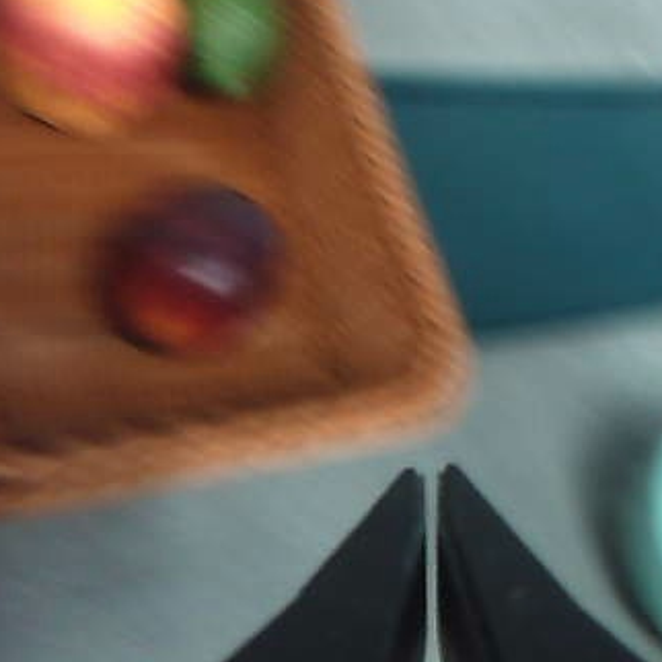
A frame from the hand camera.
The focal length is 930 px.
Left or right: where is the brown wicker basket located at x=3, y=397 relative to the jaws?
Answer: left
Along the approach direction, how far must the gripper still advance to reach the brown wicker basket? Measure in inches. Digits only.
Answer: 8
